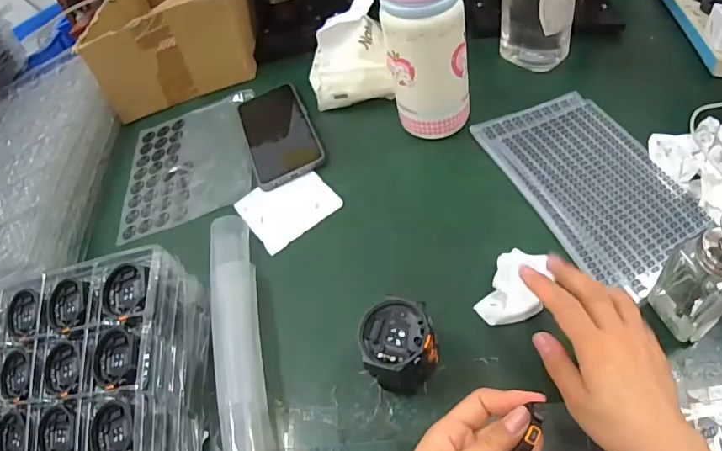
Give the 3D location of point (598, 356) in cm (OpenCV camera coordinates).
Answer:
(15.0, 8.1, 29.4)

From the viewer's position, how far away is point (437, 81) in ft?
1.507

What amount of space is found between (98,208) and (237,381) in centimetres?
34.4

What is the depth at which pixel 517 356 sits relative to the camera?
1.224 feet

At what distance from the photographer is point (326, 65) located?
0.557 m

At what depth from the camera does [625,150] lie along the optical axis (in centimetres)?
47.2

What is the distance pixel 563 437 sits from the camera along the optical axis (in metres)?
0.334

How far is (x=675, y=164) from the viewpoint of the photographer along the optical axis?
449 mm

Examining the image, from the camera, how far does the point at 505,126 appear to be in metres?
0.518

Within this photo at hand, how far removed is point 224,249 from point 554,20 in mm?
417

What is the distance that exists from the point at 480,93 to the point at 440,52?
0.868 feet

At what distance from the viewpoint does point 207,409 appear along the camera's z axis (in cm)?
39.6

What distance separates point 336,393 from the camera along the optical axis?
0.385 meters

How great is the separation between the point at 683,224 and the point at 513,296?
0.183m

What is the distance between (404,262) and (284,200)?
145 mm

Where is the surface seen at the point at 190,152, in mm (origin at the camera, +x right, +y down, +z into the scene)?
(-210, -96, 605)

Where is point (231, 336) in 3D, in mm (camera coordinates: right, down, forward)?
(-109, 86, 409)

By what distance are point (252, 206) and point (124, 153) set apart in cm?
25.8
